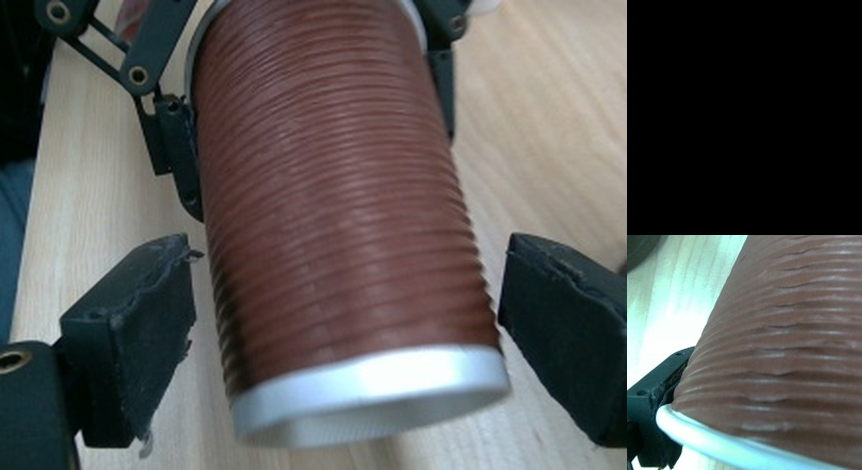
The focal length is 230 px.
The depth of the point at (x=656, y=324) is 15.5 centimetres.
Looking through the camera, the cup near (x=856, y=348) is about 4.4 centimetres away.
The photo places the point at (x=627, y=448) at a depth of 6.9 centimetres.
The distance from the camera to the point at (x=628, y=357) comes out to 15.2 centimetres.
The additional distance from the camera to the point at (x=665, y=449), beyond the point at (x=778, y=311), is 2.3 centimetres.
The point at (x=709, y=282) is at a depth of 16.0 centimetres.
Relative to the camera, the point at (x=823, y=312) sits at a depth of 4.8 centimetres.
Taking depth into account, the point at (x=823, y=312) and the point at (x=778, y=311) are 1.0 centimetres apart.
